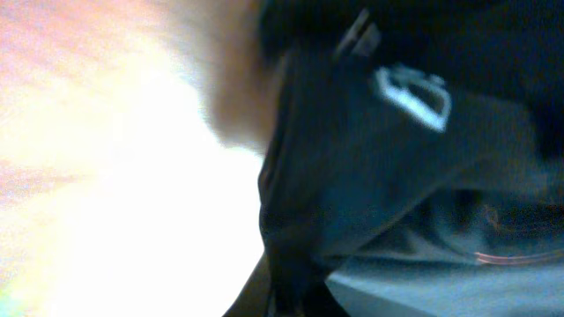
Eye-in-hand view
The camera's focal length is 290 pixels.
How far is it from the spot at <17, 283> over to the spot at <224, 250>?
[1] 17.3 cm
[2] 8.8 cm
[2] 8.8 cm

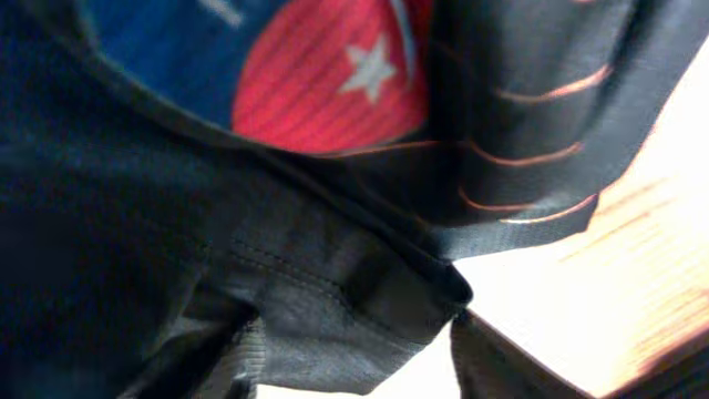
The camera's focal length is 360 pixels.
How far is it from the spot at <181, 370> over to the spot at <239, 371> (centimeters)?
2.0 cm

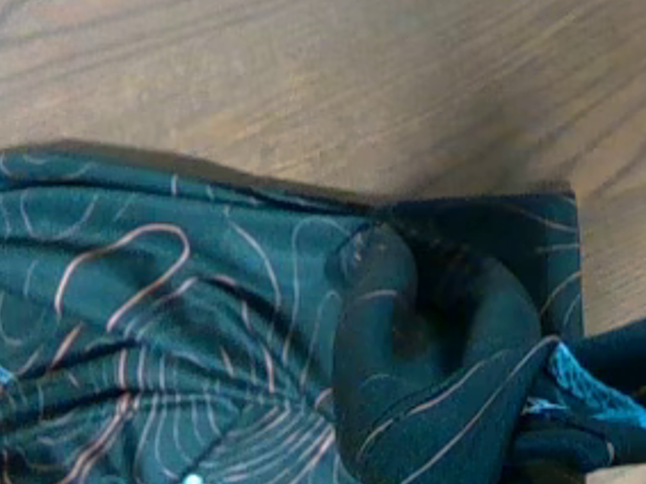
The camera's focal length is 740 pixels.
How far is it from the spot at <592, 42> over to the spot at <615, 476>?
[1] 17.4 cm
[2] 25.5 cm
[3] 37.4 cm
[2] 25.5 cm

